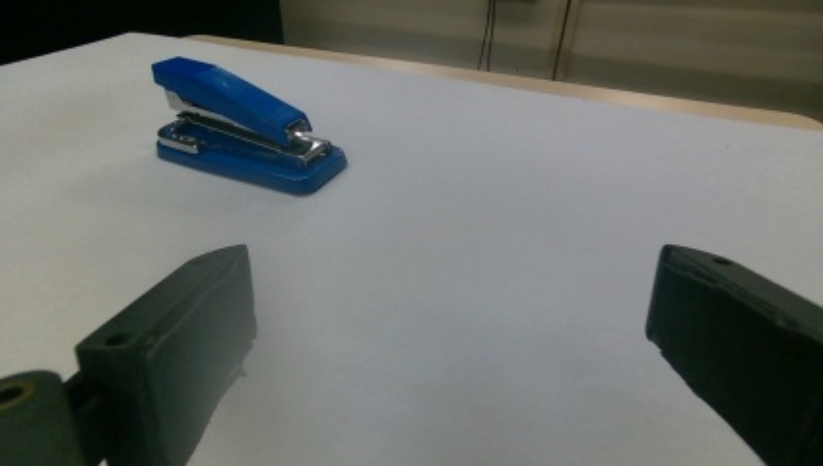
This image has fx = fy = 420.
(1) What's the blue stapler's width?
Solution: 5.8 centimetres
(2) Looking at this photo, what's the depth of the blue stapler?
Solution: 26.6 centimetres
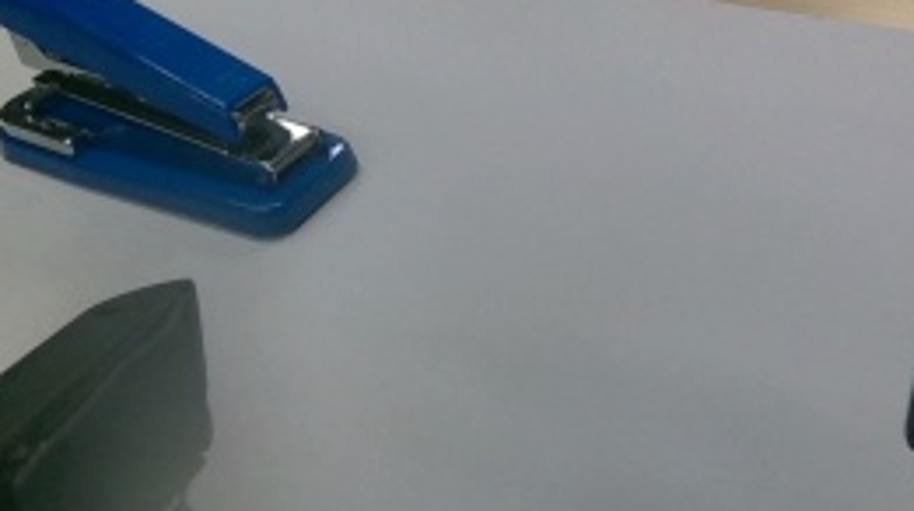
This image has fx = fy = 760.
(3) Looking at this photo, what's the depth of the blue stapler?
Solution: 25.1 centimetres
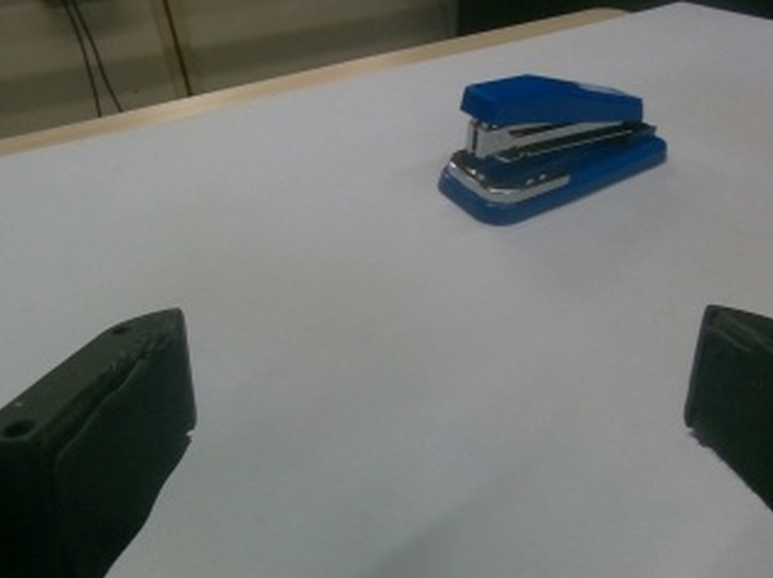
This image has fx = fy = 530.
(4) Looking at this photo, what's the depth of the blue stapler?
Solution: 28.0 centimetres
